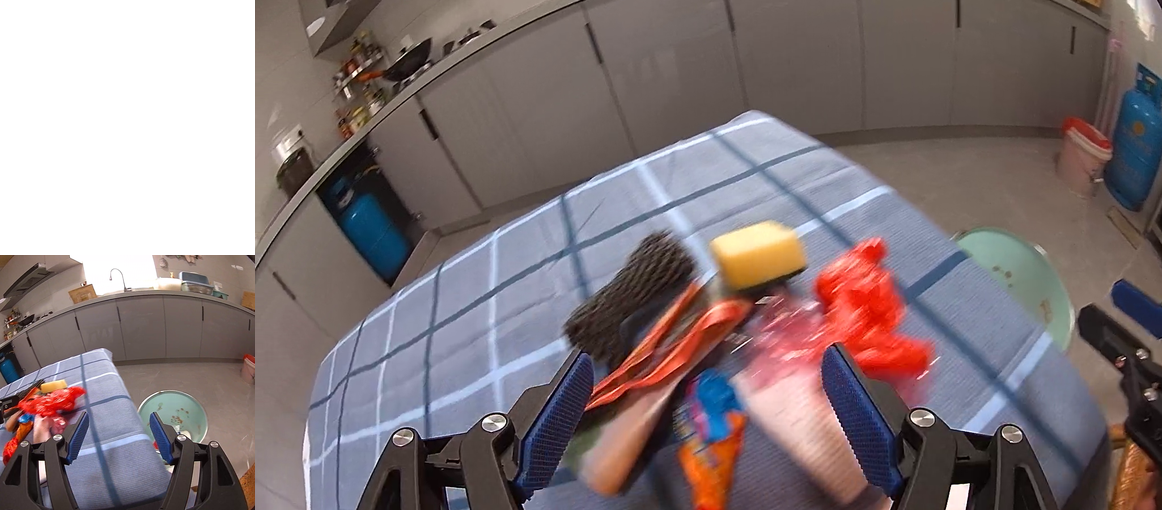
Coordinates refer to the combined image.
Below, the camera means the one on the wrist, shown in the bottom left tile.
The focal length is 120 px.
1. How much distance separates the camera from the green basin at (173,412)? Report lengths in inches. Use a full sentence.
The picture puts the green basin at (173,412) at a depth of 17.0 in.
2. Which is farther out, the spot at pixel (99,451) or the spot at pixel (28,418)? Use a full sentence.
Depth comparison of the spot at pixel (99,451) and the spot at pixel (28,418): the farther is the spot at pixel (28,418).
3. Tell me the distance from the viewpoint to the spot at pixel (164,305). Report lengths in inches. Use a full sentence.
Looking through the camera, the spot at pixel (164,305) is about 34.9 in away.
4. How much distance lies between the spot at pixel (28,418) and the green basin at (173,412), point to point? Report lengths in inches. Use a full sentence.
The direct distance between the spot at pixel (28,418) and the green basin at (173,412) works out to 18.4 in.
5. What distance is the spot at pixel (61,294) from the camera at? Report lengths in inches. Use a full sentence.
In this image, the depth of the spot at pixel (61,294) is roughly 48.9 in.
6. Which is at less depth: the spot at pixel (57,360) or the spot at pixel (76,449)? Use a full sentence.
Of the two, the spot at pixel (57,360) and the spot at pixel (76,449), the one nearest the camera is the spot at pixel (76,449).
